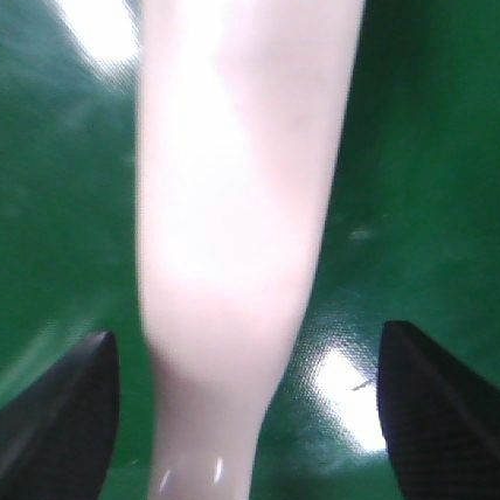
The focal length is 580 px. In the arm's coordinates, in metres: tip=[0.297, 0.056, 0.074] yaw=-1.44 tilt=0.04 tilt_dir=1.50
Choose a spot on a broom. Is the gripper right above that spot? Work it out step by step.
Broom: at (230, 198)
Going straight down, the gripper lands at: (245, 350)
Offset right in the image ≈ -0.003 m
Offset up in the image ≈ 0.036 m
Image right, in the arm's axes = (cos(yaw), sin(yaw)) = (cos(-1.44), sin(-1.44)) = (0.130, -0.991)
Image up, in the arm's axes = (-sin(yaw), cos(yaw)) = (0.991, 0.130)
Move = offset right · image right + offset up · image up = -0.003 · (0.130, -0.991) + 0.036 · (0.991, 0.130) = (0.035, 0.008) m
New position = tip + move = (0.297, 0.056) + (0.035, 0.008) = (0.332, 0.064) m
Distance to move = √(0.035² + 0.008²) = 0.036 m
Lined up (within 0.02 m)? 0.036 ≥ 0.02, so no
